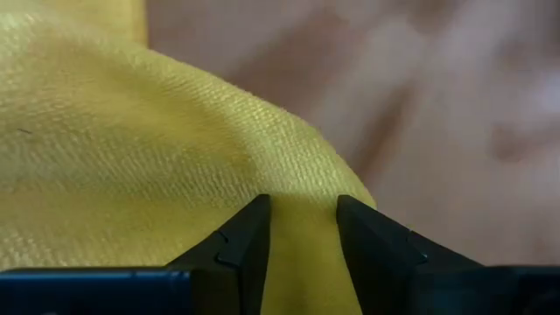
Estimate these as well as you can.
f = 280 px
horizontal and vertical TCP correction for the yellow towel at <144, 148> = 2.3 inches left / 1.0 inches up
depth at the yellow towel at <144, 148> = 4.0 inches
